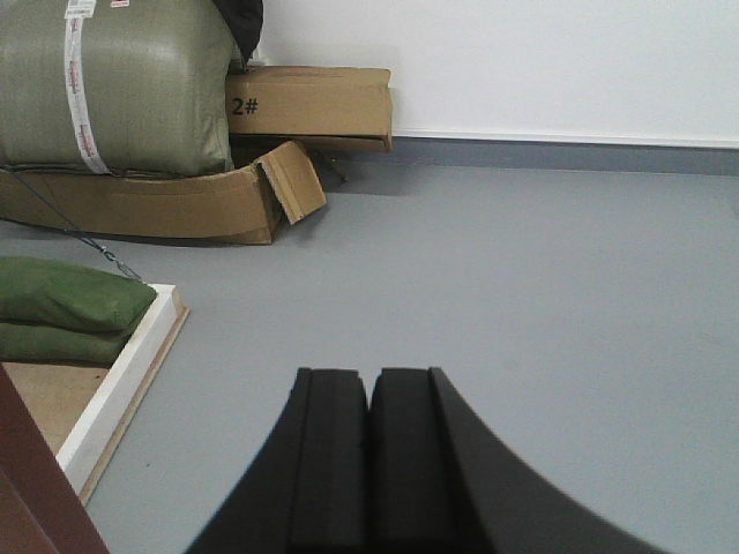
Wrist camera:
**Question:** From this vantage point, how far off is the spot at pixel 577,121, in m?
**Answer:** 1.997 meters

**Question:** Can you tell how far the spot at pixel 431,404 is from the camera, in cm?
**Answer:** 11.9 centimeters

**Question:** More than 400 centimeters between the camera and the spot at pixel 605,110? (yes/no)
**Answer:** No

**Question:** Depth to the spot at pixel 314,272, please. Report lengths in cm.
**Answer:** 163.4 centimeters

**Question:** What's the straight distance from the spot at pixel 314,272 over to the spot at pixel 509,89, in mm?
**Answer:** 943 millimeters

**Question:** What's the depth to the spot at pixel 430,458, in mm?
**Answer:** 105 millimeters

